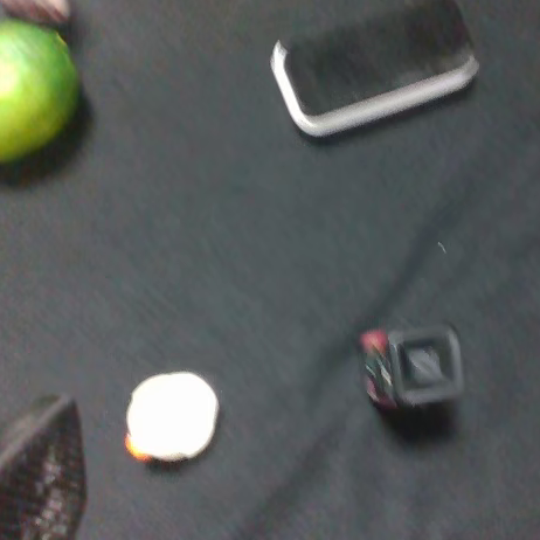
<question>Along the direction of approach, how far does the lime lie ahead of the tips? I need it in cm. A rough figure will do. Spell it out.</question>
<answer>thirty centimetres</answer>
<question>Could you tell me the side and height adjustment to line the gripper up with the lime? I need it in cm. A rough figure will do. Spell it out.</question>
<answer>seventeen centimetres left, two centimetres up</answer>
